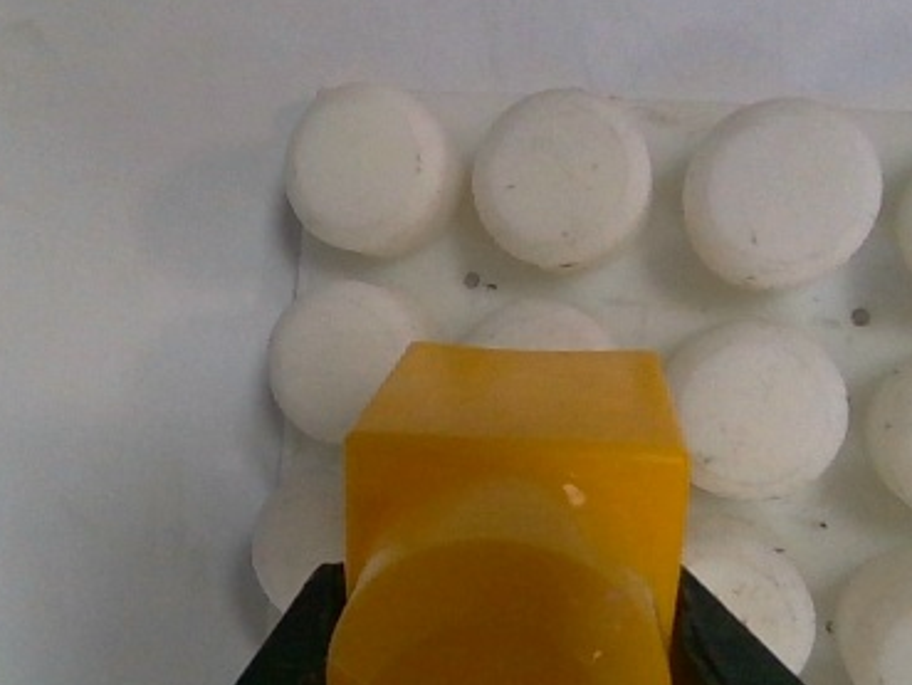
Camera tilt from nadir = 12 degrees
